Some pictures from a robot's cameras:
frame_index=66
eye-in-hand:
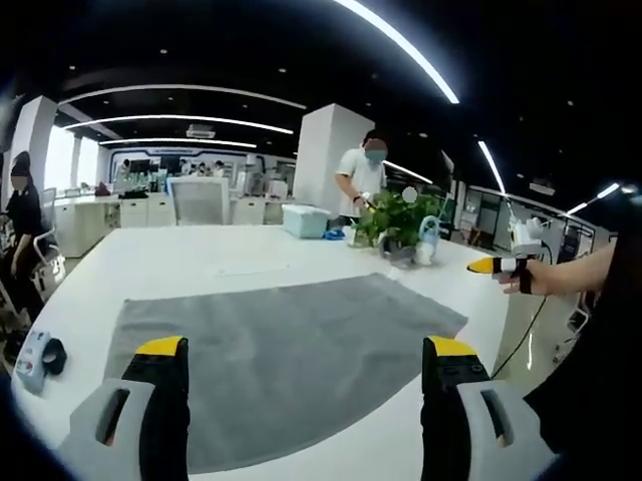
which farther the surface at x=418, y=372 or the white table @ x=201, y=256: white table @ x=201, y=256
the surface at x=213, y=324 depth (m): 0.3
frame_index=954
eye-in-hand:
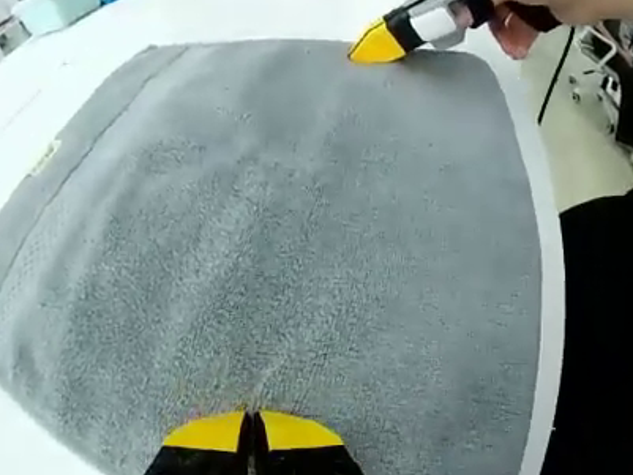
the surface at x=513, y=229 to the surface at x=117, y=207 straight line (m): 0.2
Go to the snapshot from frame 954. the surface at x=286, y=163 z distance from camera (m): 0.2
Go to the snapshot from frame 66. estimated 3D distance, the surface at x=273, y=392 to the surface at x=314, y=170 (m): 3.8
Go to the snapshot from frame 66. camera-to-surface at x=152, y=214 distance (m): 2.0
